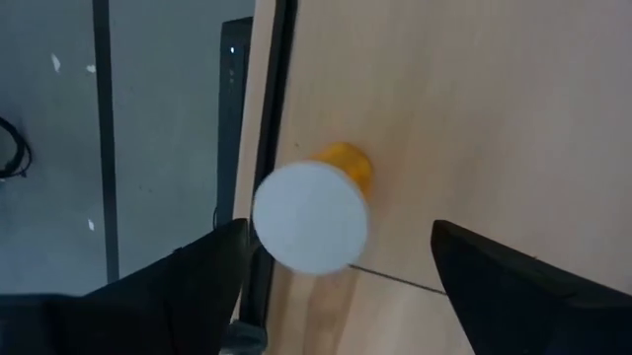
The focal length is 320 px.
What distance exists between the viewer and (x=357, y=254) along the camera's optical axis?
0.117 meters

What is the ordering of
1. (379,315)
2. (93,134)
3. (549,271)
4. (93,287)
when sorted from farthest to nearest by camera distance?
(93,287), (93,134), (379,315), (549,271)

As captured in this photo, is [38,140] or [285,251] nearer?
[285,251]

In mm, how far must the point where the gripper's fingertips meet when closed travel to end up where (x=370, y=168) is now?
71

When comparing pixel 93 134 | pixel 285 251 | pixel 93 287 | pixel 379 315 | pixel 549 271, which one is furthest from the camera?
pixel 93 287

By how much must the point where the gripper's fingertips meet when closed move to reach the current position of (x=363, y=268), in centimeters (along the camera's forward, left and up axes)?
(8.4, -1.8, -3.4)

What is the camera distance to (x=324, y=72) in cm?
16.6

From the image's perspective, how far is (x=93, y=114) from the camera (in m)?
1.314

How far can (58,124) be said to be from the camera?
1.377 metres

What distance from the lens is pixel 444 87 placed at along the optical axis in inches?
6.05

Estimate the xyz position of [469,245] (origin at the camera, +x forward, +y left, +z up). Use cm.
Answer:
(8.7, -4.1, -1.8)

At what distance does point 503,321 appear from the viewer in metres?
0.075

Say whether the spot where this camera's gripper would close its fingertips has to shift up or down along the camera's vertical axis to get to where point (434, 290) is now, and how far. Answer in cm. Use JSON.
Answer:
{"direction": "down", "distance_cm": 4.9}

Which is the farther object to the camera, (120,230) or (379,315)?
(120,230)

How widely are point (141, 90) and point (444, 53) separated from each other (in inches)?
52.67

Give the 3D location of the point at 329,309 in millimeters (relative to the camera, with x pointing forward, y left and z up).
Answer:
(266, -9, -107)

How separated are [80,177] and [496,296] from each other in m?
1.759

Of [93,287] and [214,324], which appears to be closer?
[214,324]

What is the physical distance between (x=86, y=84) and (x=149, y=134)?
33.5cm

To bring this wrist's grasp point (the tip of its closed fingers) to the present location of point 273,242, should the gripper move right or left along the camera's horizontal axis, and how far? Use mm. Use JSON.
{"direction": "left", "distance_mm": 27}

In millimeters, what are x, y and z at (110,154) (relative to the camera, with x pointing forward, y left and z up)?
(1351, 887, 113)

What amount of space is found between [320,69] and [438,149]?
73mm

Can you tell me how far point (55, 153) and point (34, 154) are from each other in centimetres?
13.5

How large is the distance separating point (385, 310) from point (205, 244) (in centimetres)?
20.8

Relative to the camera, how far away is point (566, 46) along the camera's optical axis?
137 millimetres

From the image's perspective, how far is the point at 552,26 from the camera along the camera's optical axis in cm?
13.6

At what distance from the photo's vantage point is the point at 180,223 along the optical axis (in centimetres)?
136.7
